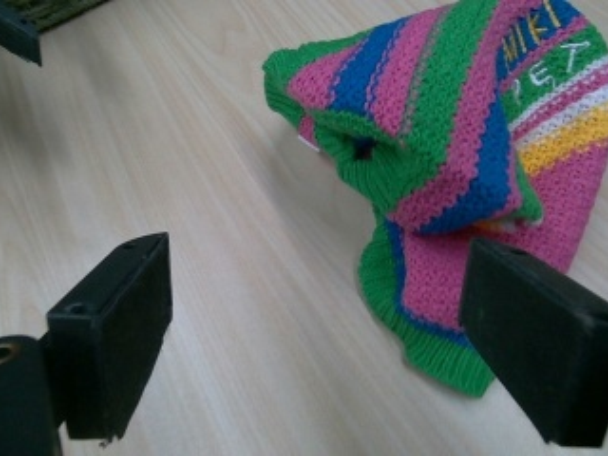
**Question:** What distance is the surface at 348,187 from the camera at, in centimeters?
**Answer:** Approx. 22 centimeters

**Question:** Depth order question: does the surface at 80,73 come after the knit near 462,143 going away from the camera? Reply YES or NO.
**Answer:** YES

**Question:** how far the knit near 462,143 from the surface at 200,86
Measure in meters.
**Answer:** Approx. 0.18 meters

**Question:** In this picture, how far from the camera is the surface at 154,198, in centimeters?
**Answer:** Approx. 23 centimeters

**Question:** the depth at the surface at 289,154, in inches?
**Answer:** Approx. 9 inches

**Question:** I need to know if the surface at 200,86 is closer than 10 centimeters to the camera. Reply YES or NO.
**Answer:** NO

